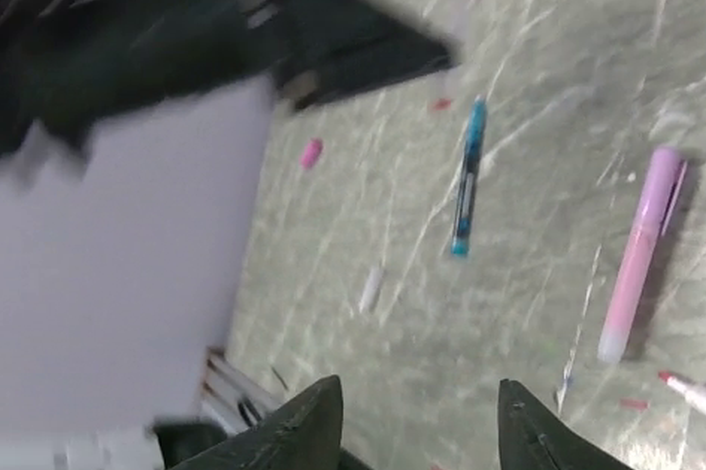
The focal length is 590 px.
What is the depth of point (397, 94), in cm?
52.2
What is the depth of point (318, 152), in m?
0.617
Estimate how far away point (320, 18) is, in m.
0.283
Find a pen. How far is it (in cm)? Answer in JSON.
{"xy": [478, 115], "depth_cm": 43.6}
